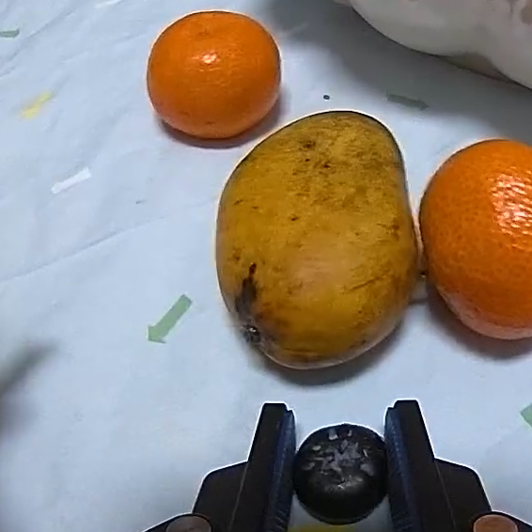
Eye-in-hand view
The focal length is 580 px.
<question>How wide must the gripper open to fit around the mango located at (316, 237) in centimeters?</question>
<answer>4 centimetres</answer>
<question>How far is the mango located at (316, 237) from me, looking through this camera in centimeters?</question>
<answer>12 centimetres</answer>
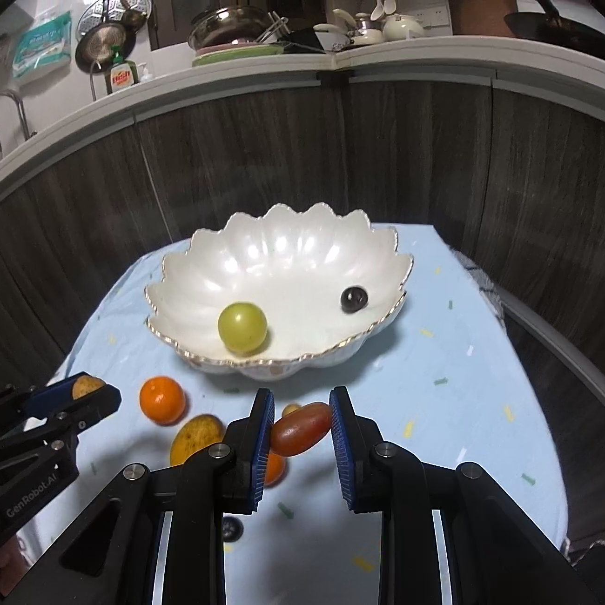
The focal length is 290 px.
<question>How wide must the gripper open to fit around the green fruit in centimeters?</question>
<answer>5 centimetres</answer>
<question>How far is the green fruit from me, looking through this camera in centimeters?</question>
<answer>26 centimetres</answer>
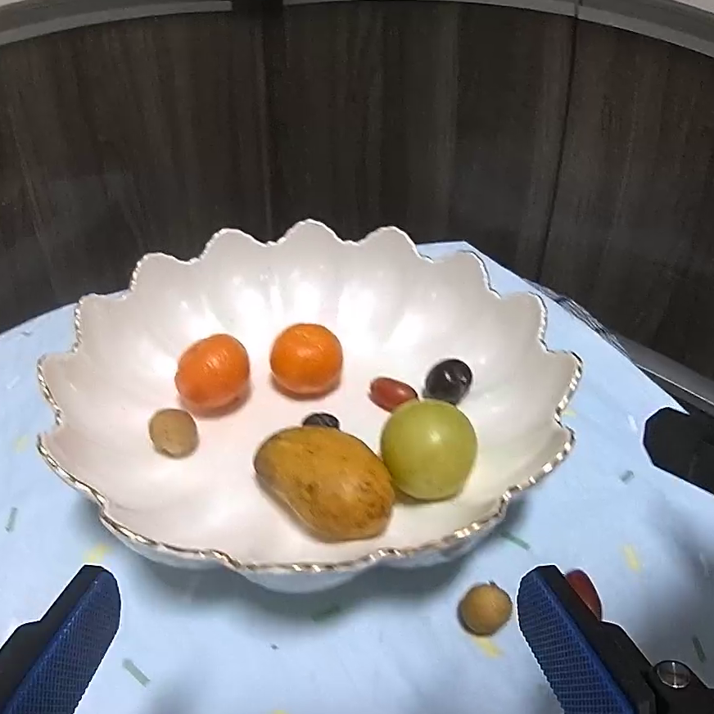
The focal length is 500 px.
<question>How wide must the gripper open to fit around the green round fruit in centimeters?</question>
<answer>5 centimetres</answer>
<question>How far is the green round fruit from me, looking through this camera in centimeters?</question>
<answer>23 centimetres</answer>
